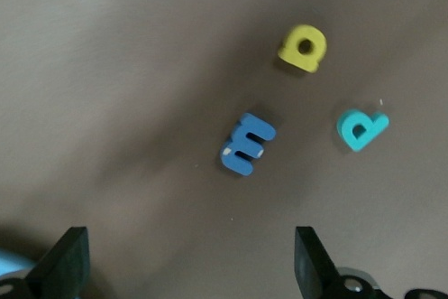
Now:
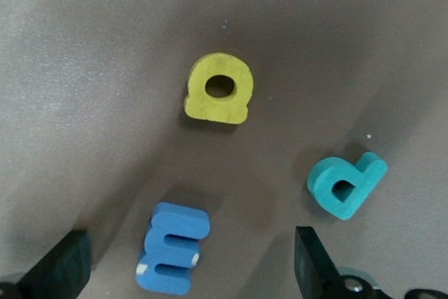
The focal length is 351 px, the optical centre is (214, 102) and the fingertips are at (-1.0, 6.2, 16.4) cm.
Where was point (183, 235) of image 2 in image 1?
[258, 135]
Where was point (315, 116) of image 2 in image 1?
[352, 80]
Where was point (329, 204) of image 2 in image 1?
[348, 138]
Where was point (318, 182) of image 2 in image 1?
[345, 123]
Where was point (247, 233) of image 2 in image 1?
[294, 146]
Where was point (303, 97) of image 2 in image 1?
[349, 66]
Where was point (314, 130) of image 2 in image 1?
[349, 89]
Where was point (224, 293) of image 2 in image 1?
[270, 182]
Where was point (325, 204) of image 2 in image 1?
[346, 138]
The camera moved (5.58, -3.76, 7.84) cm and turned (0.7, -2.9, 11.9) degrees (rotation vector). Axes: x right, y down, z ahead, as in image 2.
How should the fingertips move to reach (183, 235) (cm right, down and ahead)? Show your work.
Same point in image 1: (258, 135)
Lens distortion: small
Without the rotation = (258, 135) rotated by (-0.7, 2.9, -11.9) degrees = (282, 128)
Disparity in y = 128 − 235 = -107 px
Pixels from centre = 128 − 102 = 26 px
Depth = (focal length × move down − pixels from centre × move ahead) / disparity = (351 × (-3.76) − 26 × 7.84) / (-107) = (-1319.76 − 203.84) / (-107) = -1523.6 / (-107) = 14.2 cm
Right of the camera = (x − centre x) × depth / focal length = (183 − 214) × 14.2 / 351 = -1.3 cm
Down from the camera = (y − centre y) × depth / focal length = (235 − 102) × 14.2 / 351 = 5.4 cm
From the fingertips = (right, down, depth) − fingertips = (-1.3, 5.4, 14.2) − (-1.0, 6.2, 16.4) = (-0.3, -0.8, -2.2) cm
Between the fingers? maybe
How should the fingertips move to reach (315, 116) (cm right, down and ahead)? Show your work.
Same point in image 1: (352, 80)
Lens distortion: small
Without the rotation = (352, 80) rotated by (-0.7, 2.9, -11.9) degrees = (365, 53)
Disparity in y = 53 − 116 = -63 px
Pixels from centre = 53 − 102 = -49 px
Depth = (focal length × move down − pixels from centre × move ahead) / disparity = (351 × (-3.76) − (-49) × 7.84) / (-63) = (-1319.76 − (-384.16)) / (-63) = -935.6 / (-63) = 14.9 cm
Right of the camera = (x − centre x) × depth / focal length = (315 − 214) × 14.9 / 351 = 4.3 cm
Down from the camera = (y − centre y) × depth / focal length = (116 − 102) × 14.9 / 351 = 0.6 cm
From the fingertips = (right, down, depth) − fingertips = (4.3, 0.6, 14.9) − (-1.0, 6.2, 16.4) = (5.3, -5.6, -1.5) cm
Between the fingers? no
